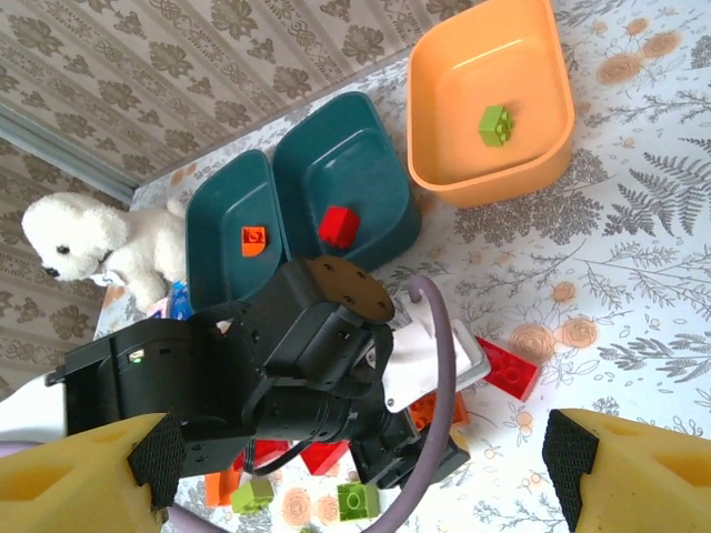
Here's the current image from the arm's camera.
Suppose the white plush dog gets nudged to the left in the picture; would it end up more centred?
no
After flipping this image so top swaps with bottom, is the white plush dog on the right or left?
left
If I flick the orange tray near (489, 192) sideways toward whichever left-or-right border of the image is farthest, does it go left or right?
left
Suppose the orange brick near (253, 240) was accidentally set down in the green brick near (497, 124)'s spot. To return it, should it go left or right in this view?
left
If this image were projected onto a see-through screen, is the orange tray near (489, 192) on the left or right for viewers on the projector's side?
right
